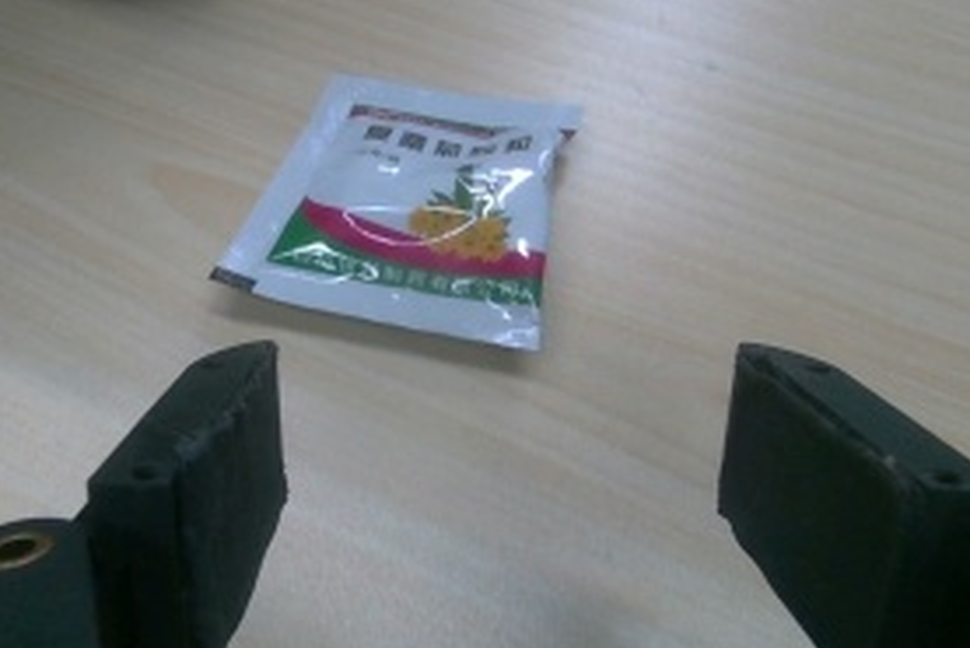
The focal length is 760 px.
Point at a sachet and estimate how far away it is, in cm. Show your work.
Position in the image: (411, 211)
Edge pixels: (275, 178), (547, 228)
Size in the image = √((547 - 275)² + (228 - 178)²) = 277 px
Physical size ≈ 6.6 cm
Depth = focal length × physical size / size in the image = 760 × 6.6 / 277 = 18.1 cm
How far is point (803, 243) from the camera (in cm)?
18.8
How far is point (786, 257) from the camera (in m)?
0.185
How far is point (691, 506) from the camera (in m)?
0.146
